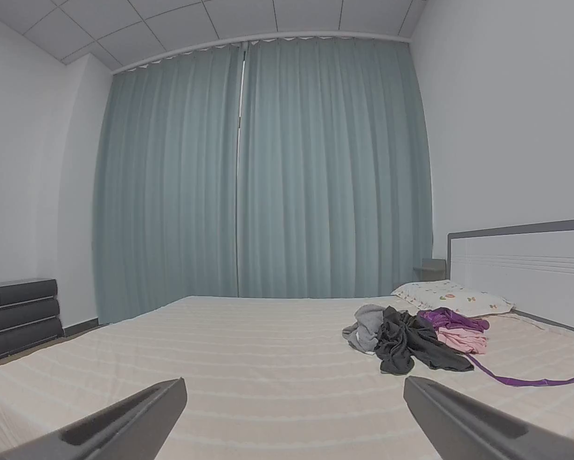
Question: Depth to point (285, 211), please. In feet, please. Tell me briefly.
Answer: Depth: 6.6ft.

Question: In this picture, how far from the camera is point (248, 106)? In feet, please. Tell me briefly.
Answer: It's about 7.0ft away.

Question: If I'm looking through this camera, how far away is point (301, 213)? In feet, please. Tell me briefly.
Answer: Maybe 6.6ft.

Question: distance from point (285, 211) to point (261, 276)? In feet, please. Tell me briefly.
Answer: They're about 1.9ft apart.

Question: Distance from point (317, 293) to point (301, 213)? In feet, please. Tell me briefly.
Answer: ~2.2ft

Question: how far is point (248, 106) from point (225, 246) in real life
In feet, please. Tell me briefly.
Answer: The distance is about 4.2ft.

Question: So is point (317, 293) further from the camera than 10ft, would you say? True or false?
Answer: false

